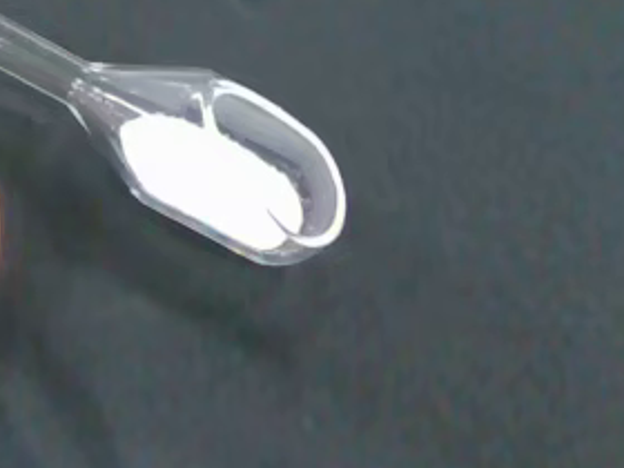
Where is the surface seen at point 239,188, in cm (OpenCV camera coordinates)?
(-1.8, -1.1, 33.2)

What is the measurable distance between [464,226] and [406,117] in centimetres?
3.6

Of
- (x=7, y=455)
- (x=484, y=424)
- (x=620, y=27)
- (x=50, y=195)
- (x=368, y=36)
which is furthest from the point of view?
(x=620, y=27)

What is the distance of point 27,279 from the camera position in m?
0.30

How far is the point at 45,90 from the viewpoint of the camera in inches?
12.59

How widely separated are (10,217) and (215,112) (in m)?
0.06

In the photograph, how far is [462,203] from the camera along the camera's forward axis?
0.38m

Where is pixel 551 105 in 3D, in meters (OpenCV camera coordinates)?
(0.071, -0.038, 0.420)

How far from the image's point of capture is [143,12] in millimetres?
361

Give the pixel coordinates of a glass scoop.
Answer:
(208,179)

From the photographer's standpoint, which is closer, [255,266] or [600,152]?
[255,266]

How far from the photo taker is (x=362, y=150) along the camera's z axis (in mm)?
374

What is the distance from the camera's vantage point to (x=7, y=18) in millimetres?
317

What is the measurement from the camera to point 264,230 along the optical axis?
0.33 m

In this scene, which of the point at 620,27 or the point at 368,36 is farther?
the point at 620,27

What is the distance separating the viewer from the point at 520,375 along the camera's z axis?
360 millimetres

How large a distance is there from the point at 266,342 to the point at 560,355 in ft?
0.29

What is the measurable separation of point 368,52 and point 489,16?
0.171ft
